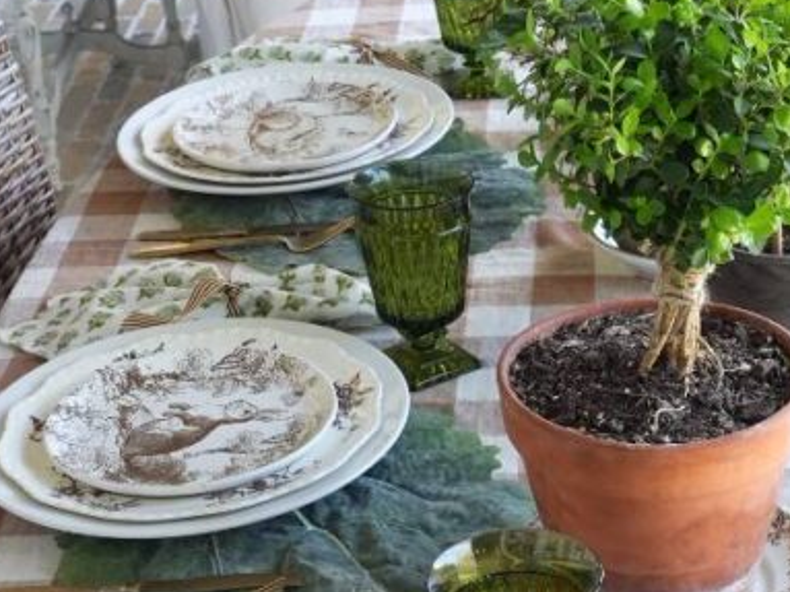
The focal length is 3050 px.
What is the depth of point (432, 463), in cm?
191.7
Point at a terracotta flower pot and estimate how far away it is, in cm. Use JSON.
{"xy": [661, 494], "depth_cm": 167.0}
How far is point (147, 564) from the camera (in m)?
1.823
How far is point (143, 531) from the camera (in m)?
1.820
